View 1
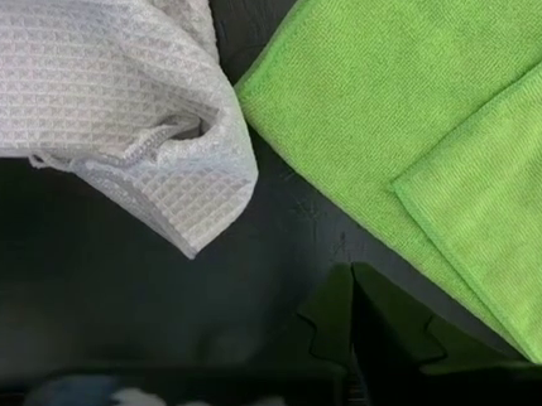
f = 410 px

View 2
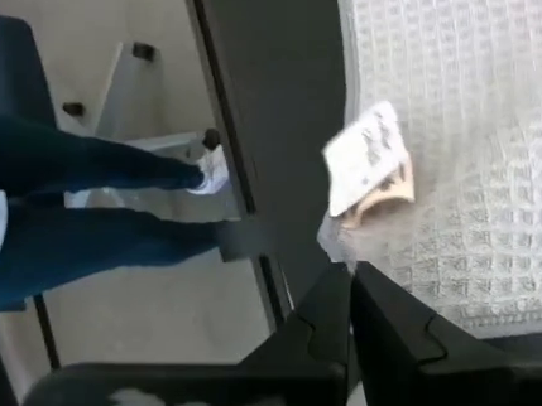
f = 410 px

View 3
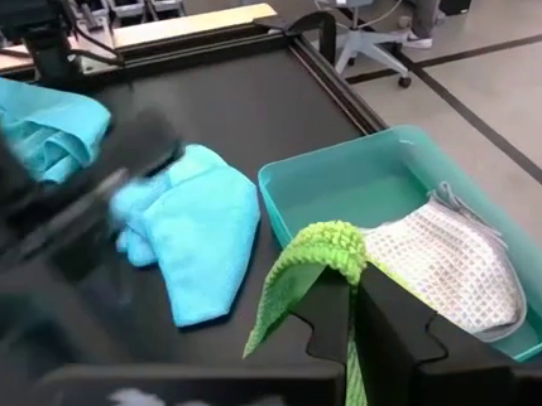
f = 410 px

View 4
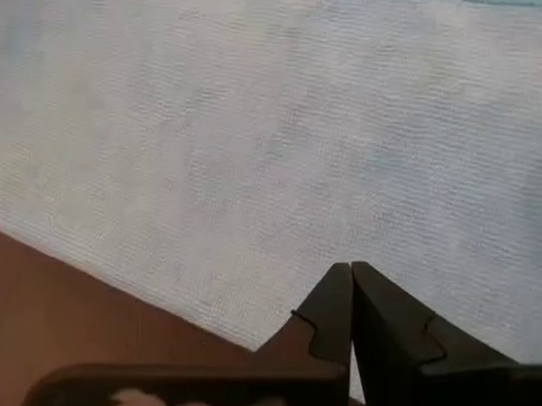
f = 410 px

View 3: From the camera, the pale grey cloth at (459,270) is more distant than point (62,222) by 0.150 m.
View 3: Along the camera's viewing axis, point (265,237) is 0.435 m out.
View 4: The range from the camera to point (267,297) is 0.165 m.
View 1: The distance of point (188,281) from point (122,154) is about 0.121 m.
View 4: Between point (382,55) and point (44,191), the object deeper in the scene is point (44,191).
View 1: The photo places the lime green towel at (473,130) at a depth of 0.243 m.
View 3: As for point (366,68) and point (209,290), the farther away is point (366,68).
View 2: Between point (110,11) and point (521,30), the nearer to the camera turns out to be point (521,30).
